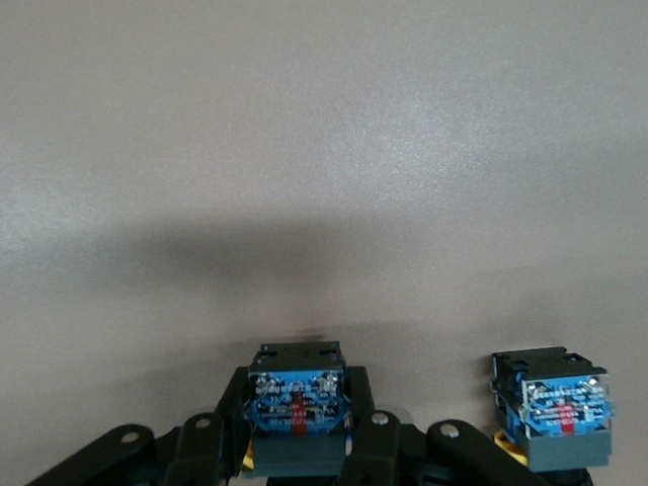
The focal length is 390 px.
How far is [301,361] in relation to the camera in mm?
146

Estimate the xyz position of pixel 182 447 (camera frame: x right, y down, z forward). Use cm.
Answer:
(-3.8, 5.3, 10.2)

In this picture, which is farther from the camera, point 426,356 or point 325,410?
point 426,356

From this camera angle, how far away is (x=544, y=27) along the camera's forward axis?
0.15 m

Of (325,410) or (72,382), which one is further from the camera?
(72,382)

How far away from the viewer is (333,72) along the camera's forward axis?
15.6 centimetres

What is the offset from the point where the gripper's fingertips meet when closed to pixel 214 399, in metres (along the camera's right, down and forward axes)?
(-0.039, 0.009, 0.008)

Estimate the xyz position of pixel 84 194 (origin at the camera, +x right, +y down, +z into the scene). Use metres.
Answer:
(-0.101, -0.021, 0.162)

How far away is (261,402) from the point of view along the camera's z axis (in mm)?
138

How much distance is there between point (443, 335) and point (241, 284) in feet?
0.29

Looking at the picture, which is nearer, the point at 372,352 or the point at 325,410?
the point at 325,410

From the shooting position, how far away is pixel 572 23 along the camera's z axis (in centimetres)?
15.4

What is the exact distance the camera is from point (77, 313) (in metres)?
0.17

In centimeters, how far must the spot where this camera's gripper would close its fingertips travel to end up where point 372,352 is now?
3.4

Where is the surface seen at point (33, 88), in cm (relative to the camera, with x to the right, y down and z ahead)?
(-11.9, -6.3, 15.7)

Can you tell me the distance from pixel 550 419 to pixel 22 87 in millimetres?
243

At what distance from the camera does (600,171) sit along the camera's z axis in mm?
161

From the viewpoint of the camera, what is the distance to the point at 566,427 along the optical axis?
0.14 meters

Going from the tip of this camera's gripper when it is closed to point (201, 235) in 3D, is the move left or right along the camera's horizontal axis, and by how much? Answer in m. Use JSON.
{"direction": "left", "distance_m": 0.041}

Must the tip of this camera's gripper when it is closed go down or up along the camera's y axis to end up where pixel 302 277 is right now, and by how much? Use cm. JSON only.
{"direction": "up", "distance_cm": 4.6}

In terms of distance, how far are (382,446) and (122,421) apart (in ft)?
0.43

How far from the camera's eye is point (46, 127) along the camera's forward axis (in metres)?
0.16

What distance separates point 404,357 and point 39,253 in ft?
0.53

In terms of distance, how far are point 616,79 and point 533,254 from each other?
0.253 feet

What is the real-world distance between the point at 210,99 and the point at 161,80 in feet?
0.07
